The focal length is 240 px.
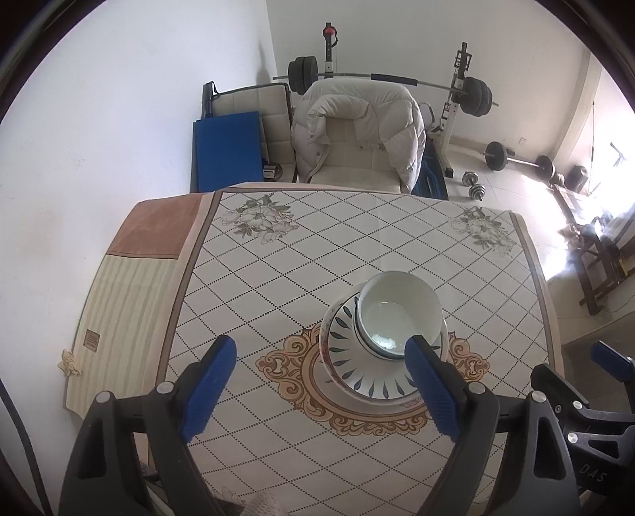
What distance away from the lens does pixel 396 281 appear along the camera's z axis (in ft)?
1.006

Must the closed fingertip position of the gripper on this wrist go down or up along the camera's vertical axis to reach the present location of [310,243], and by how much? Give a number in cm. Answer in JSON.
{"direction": "up", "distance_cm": 8.7}

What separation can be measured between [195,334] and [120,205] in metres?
0.522

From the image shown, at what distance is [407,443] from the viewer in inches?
11.20

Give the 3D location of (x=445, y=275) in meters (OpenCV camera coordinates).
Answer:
(0.245, 0.009, 0.421)

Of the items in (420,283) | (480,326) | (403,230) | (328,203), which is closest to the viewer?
(420,283)

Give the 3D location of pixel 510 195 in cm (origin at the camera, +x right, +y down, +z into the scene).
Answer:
(160.2, -62.6, 148.8)

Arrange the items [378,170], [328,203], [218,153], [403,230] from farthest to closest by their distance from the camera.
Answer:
1. [378,170]
2. [218,153]
3. [328,203]
4. [403,230]

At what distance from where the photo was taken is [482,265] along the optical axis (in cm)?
42.5

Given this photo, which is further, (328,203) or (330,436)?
(328,203)

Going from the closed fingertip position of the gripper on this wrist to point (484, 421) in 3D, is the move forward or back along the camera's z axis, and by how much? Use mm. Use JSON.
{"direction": "back", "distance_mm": 75}

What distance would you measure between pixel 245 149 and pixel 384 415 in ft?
3.350

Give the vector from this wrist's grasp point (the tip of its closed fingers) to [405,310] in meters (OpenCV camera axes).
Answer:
(0.118, 0.020, 0.178)

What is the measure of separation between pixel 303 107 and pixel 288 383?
3.190ft

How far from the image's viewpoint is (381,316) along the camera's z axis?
306 mm

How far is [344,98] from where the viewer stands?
0.761 m

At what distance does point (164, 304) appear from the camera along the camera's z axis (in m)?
0.429

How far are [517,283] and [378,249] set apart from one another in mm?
328

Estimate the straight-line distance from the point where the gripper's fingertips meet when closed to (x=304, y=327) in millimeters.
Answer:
270

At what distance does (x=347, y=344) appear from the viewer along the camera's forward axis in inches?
13.76

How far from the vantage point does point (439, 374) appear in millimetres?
85

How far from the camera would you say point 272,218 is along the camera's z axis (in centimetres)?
52.0

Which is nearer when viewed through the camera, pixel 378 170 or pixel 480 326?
pixel 480 326

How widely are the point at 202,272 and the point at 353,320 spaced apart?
0.316 meters

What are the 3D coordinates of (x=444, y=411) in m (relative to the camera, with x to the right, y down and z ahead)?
(0.048, 0.053, 0.072)

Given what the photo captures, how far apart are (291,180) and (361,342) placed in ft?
2.976
